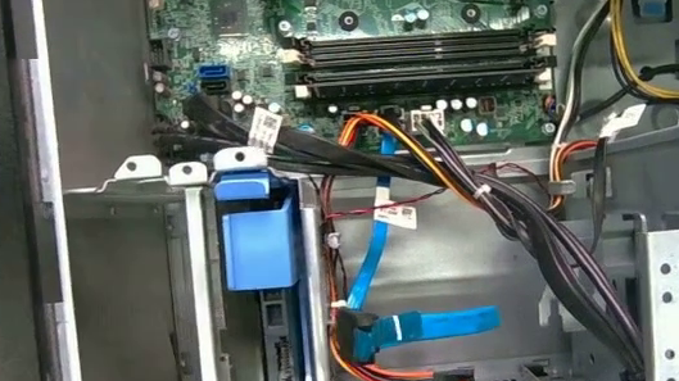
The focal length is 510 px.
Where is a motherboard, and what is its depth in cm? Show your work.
Pixel: (358, 23)
Edge pixels: (149, 31), (550, 31)
Span in pixels = 550 - 149 = 401 px
Physical span ≈ 23.9 cm
Depth = focal length · physical span / span in pixels = 510 · 23.9 / 401 = 30.4 cm
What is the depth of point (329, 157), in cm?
24.8
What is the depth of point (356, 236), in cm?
33.1
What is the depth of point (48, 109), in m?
0.157
